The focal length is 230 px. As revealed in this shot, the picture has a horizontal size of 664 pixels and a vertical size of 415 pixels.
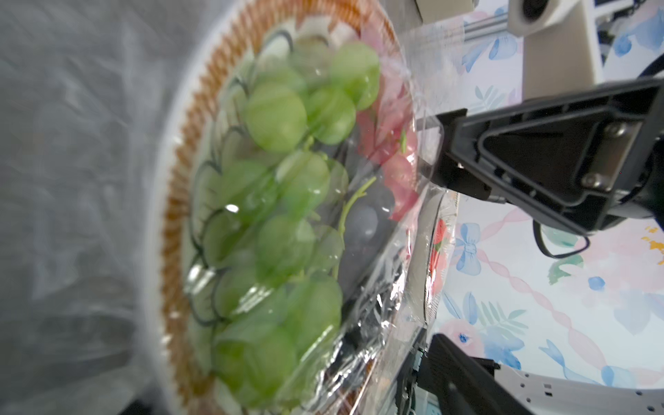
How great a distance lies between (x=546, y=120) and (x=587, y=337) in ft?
2.533

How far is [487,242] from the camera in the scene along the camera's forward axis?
669 millimetres

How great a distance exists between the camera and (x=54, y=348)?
6.1 centimetres

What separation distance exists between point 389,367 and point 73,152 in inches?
14.95

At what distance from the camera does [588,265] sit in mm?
558

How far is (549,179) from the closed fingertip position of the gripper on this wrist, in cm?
12.7

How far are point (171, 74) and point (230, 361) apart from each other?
83mm

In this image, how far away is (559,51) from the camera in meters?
0.140

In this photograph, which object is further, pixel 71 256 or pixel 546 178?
pixel 546 178

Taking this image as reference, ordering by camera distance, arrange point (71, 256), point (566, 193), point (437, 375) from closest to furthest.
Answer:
point (71, 256)
point (437, 375)
point (566, 193)

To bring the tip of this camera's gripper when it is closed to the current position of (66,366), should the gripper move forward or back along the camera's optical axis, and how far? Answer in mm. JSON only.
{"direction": "back", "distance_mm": 32}

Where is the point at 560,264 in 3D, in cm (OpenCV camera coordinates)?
(59.1, 12.6, 58.7)

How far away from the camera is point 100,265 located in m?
0.066

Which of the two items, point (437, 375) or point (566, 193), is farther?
point (566, 193)

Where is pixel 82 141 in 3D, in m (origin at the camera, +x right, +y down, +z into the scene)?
(-0.064, -0.017, 0.060)

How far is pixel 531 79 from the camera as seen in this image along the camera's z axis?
15.8cm

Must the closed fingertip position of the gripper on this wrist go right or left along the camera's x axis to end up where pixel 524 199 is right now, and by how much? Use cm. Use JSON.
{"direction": "right", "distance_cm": 9.7}

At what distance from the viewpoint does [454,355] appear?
0.079m

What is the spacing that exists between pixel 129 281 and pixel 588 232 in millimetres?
186

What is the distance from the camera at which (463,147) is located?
109mm

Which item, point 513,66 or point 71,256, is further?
point 513,66

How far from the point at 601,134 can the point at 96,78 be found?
18.7 centimetres

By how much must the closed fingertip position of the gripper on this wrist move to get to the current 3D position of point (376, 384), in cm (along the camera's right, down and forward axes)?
(6.1, 15.1, 19.3)

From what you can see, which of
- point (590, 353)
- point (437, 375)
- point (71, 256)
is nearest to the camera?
point (71, 256)

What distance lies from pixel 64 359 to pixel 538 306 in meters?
0.856

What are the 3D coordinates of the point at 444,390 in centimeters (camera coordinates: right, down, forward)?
(4.2, 6.0, 8.3)

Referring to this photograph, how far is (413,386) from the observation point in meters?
0.425
